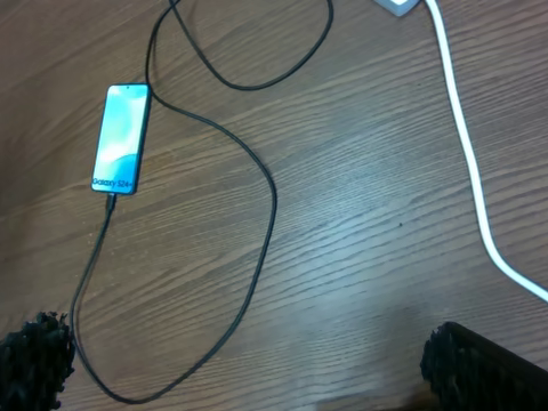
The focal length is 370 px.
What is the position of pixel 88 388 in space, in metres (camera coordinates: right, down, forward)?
(-0.253, 0.250, 0.491)

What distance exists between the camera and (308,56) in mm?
450

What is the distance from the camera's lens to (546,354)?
13.75 inches

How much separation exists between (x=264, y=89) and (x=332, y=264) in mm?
230

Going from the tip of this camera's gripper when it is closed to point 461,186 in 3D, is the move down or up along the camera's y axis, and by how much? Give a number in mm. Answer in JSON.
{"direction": "up", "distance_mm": 54}

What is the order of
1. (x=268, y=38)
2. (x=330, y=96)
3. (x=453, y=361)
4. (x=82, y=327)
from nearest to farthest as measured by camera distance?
(x=453, y=361), (x=330, y=96), (x=268, y=38), (x=82, y=327)

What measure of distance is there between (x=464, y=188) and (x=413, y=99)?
109 mm

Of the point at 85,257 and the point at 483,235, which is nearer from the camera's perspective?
the point at 483,235

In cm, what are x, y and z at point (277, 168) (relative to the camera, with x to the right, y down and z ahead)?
(0.4, -4.5, 44.7)

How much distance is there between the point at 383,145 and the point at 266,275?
19.8 cm

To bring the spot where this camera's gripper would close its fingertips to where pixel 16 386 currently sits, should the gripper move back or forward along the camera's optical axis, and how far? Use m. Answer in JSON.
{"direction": "back", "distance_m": 0.023}

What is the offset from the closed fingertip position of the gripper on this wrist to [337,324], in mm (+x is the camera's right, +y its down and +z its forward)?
(73, 95, 311)

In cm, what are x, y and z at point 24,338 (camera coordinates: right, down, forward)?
(-5.3, 2.8, 7.6)

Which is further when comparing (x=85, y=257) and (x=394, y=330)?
(x=85, y=257)

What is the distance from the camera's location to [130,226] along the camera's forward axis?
499mm

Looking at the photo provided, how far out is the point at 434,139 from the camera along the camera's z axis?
0.40 metres

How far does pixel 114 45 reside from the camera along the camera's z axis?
1.794ft

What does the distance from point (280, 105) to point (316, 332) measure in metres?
0.27

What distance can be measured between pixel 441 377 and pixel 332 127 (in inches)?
14.31

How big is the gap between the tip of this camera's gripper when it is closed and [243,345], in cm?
36.4

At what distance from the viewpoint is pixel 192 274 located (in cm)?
46.4

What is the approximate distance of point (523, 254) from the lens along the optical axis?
14.28 inches

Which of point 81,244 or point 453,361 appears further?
point 81,244

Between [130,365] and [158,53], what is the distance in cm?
43.1

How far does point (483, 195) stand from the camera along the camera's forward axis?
37.8 centimetres

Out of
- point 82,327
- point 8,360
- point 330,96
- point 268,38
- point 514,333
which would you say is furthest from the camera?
point 82,327

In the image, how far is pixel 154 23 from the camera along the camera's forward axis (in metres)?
0.53
